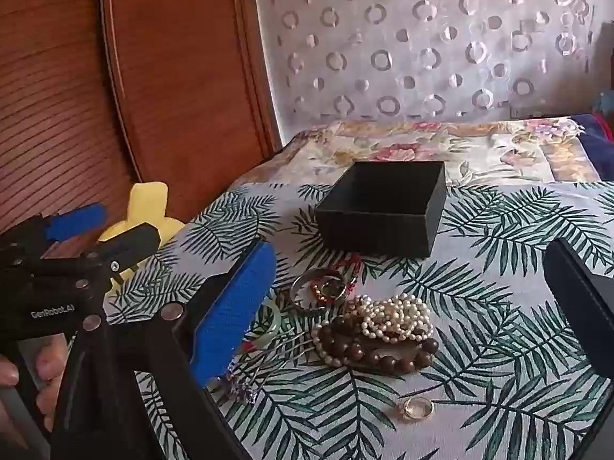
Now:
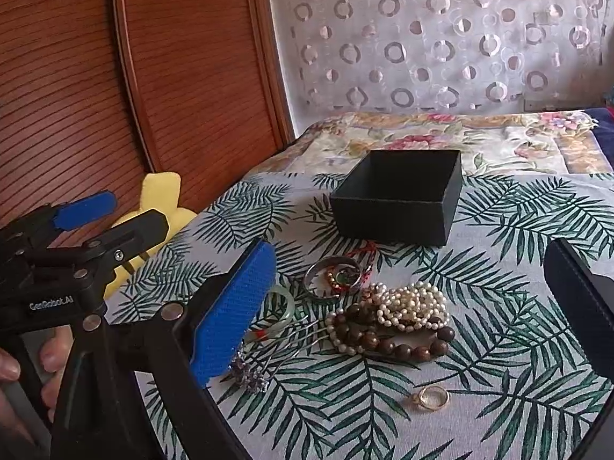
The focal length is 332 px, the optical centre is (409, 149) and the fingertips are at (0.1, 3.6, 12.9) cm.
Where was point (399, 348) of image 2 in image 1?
[384, 359]
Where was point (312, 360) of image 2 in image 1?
[299, 371]
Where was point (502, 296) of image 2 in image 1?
[486, 307]
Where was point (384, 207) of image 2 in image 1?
[368, 219]
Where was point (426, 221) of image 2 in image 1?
[410, 233]
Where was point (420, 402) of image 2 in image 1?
[406, 413]
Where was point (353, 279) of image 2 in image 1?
[338, 291]
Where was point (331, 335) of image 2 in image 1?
[317, 346]
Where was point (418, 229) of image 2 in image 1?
[402, 241]
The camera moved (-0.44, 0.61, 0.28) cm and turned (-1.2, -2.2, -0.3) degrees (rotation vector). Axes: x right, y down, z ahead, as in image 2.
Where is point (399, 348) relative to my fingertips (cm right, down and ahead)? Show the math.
In image 1: (384, 359)
Lens distortion: too large to triangulate
Estimated depth ~ 21.9 cm
Right of the camera ~ -0.8 cm
Down from the camera ~ 15.0 cm
Offset = (right, down, depth) - fingertips = (-0.8, 15.0, 21.9) - (0.1, 3.6, 12.9) = (-0.9, 11.4, 9.0) cm
Between the fingers? no
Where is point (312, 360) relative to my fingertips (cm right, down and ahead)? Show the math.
In image 1: (299, 371)
Lens distortion: too large to triangulate
Estimated depth ~ 22.2 cm
Right of the camera ~ -8.0 cm
Down from the camera ~ 17.2 cm
Offset = (right, down, depth) - fingertips = (-8.0, 17.2, 22.2) - (0.1, 3.6, 12.9) = (-8.1, 13.6, 9.3) cm
Between the fingers? no
